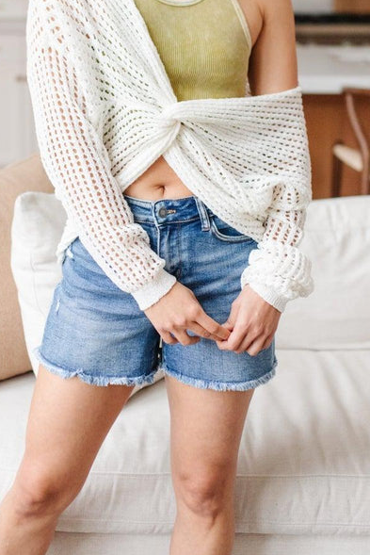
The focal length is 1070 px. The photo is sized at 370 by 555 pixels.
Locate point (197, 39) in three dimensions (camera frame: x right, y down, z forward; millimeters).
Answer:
(17, -326, 1457)

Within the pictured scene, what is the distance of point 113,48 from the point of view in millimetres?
1412

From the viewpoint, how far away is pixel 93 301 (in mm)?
1507

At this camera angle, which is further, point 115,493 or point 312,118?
point 312,118

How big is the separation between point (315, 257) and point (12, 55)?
378 centimetres

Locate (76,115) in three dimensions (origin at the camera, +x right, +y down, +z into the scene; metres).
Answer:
(-0.14, -0.21, 1.40)

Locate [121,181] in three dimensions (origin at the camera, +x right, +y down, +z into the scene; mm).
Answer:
(-86, -131, 1455)

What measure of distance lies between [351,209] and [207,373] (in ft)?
2.91

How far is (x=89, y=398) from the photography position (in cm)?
155

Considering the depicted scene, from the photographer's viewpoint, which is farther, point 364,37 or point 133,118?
point 364,37

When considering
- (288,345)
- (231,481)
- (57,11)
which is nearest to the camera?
(57,11)

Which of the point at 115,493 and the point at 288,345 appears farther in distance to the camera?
the point at 288,345

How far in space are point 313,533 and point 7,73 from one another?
4295 millimetres

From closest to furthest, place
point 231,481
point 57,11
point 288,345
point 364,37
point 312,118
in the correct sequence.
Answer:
point 57,11 → point 231,481 → point 288,345 → point 312,118 → point 364,37

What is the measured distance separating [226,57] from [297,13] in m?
4.90

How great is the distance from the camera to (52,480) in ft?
5.23

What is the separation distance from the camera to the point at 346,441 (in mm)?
1879

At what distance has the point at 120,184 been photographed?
1458 mm

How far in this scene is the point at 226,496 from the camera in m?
1.66

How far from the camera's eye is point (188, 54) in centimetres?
146

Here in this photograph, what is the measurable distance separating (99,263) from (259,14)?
427mm

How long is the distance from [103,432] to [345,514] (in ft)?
1.52

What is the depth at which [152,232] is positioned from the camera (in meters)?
1.47
